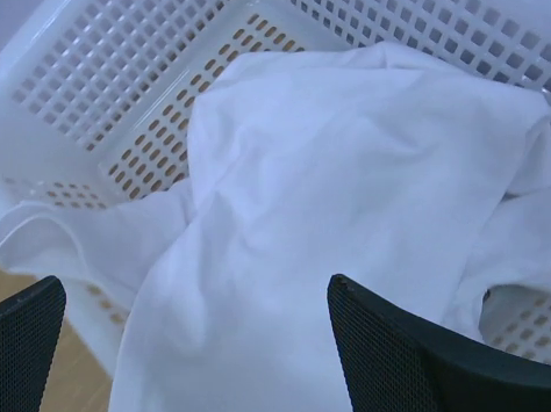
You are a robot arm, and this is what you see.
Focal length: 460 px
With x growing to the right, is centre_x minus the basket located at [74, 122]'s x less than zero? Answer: no
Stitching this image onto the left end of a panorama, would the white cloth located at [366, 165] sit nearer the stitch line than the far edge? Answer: yes
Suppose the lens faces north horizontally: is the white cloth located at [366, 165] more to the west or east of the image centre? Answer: east
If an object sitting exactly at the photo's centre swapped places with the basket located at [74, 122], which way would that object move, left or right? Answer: left
